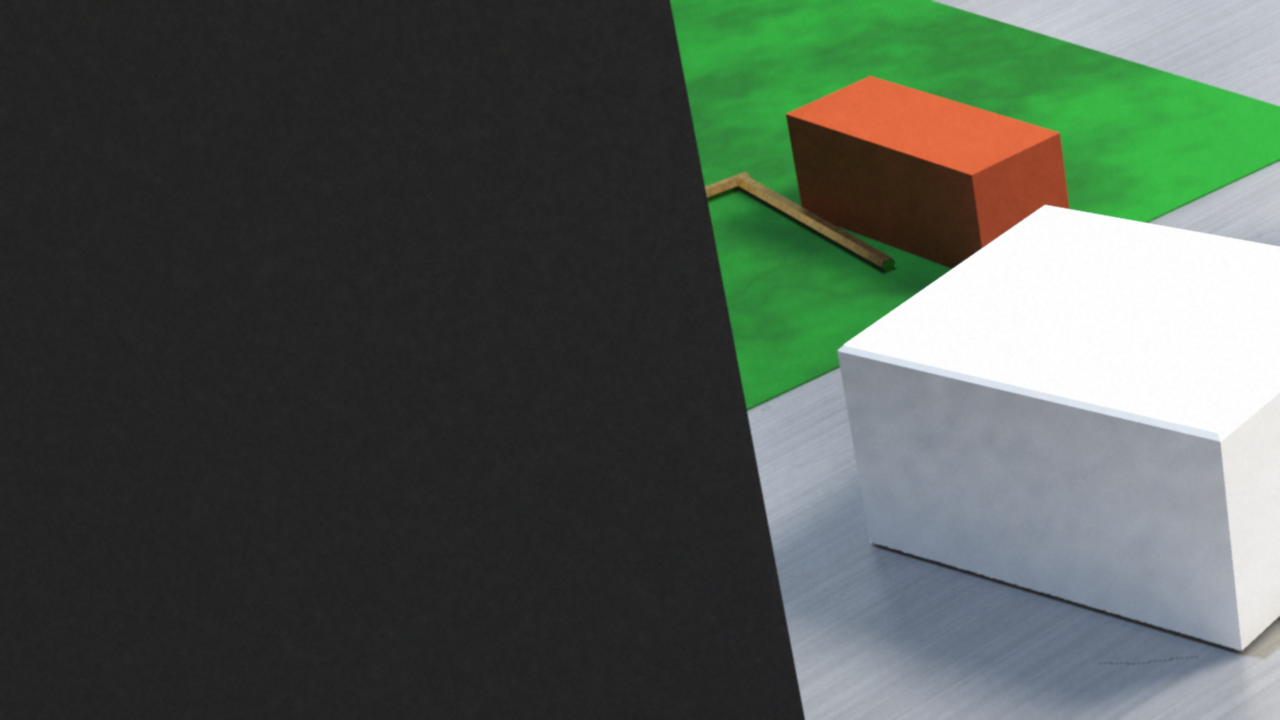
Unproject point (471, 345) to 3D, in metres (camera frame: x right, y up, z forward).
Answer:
(-0.016, 0.001, 0.263)

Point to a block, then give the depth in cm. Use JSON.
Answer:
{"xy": [922, 169], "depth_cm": 52.0}

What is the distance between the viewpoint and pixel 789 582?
1.430ft

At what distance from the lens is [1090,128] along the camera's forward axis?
57.3 centimetres

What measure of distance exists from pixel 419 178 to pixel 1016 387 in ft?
0.553

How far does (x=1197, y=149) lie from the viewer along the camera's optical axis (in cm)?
55.3

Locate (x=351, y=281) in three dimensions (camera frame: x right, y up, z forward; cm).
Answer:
(-2.6, 0.7, 25.2)

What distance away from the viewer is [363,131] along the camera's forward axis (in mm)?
249

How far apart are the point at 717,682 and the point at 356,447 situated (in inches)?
2.23

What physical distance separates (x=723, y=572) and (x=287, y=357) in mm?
61

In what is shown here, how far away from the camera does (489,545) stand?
270mm

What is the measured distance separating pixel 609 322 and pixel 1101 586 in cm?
15.9

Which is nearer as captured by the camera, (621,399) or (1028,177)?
(621,399)

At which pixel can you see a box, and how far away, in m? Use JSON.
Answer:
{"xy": [1086, 421], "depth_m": 0.396}

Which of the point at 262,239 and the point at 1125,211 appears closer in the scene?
the point at 262,239

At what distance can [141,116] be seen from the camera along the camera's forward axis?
23.5cm

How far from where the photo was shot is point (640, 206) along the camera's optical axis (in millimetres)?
271

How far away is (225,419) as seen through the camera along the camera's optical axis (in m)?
0.248

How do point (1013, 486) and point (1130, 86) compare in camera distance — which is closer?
point (1013, 486)
